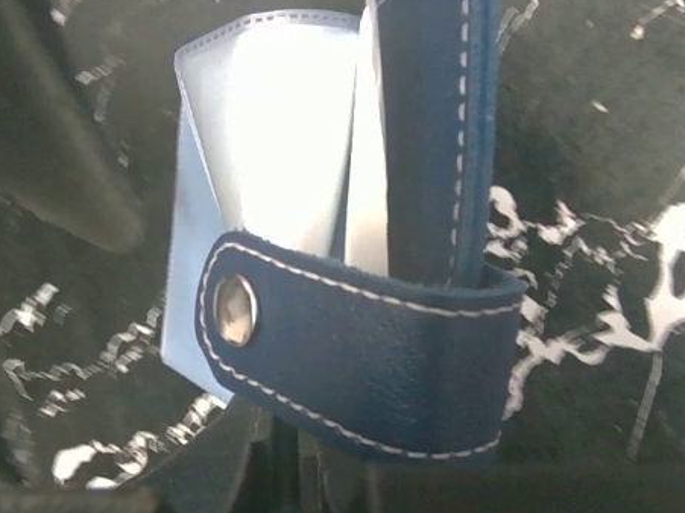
Measured from the camera, the spot at pixel (37, 88) is 0.153 m away.
Measured from the camera, the spot at pixel (263, 81) is 0.112 m away.
Measured from the camera, the spot at pixel (34, 181) is 0.165 m away.
Measured from the camera, the spot at pixel (315, 283) is 0.076 m away.
Measured from the camera, the spot at pixel (69, 392) is 0.249 m away.
